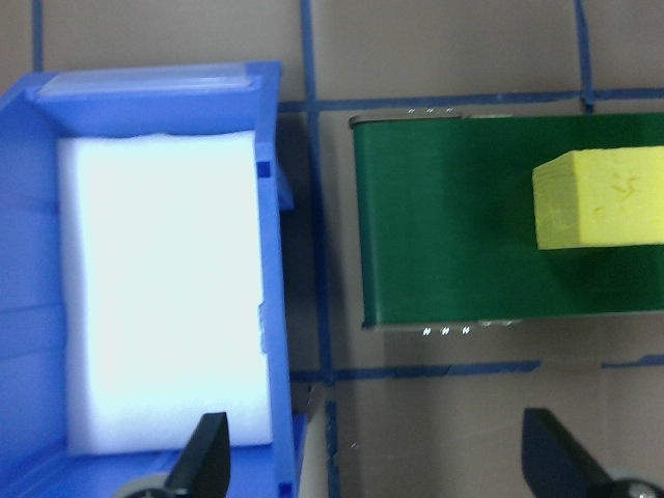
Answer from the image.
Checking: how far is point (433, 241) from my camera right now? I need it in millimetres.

366 millimetres

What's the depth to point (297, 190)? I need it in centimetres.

42.7 centimetres

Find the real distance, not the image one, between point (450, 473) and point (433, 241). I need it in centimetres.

21.2 centimetres

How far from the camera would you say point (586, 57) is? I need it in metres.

0.428 metres

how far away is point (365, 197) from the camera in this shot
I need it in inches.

14.7 inches

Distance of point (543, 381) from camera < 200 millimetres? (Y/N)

N

